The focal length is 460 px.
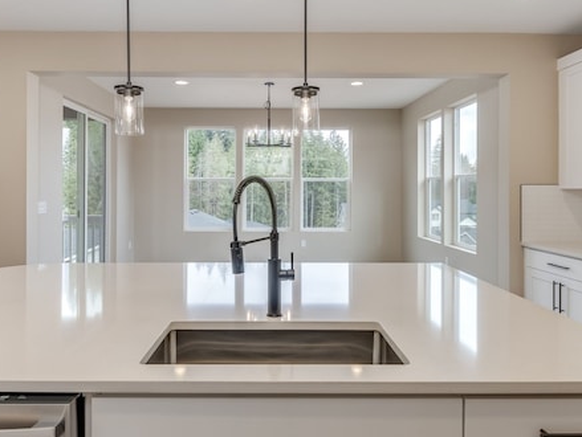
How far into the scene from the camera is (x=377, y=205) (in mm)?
6989

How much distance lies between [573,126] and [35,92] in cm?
421

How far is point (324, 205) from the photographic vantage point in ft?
23.0

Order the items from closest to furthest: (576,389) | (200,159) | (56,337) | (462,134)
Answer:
1. (576,389)
2. (56,337)
3. (462,134)
4. (200,159)

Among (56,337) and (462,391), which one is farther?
(56,337)

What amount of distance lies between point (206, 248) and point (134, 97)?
4.82 metres

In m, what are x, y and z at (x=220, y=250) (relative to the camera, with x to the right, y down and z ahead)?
(-1.06, 0.48, 6.90)

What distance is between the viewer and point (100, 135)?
5.55 meters

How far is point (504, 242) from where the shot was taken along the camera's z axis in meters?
3.77

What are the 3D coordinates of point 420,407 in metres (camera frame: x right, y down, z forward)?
(0.27, 0.39, 0.98)

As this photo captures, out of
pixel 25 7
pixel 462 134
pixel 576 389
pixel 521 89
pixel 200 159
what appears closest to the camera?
pixel 576 389

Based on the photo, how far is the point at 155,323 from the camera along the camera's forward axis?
1.34m

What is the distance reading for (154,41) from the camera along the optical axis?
3.49 metres

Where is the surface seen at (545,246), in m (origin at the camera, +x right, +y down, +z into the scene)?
(1.88, 0.20, 3.45)

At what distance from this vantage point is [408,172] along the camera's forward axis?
6.60 meters

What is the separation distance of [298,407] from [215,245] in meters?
6.02

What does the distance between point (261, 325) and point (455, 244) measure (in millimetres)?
4300

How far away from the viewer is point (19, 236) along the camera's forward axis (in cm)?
352

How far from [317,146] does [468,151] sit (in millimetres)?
2554

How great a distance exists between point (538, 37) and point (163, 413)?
12.8 feet

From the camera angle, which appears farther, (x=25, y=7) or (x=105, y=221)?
(x=105, y=221)

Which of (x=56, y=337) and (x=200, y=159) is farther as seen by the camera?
(x=200, y=159)

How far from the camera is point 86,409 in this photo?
957 millimetres
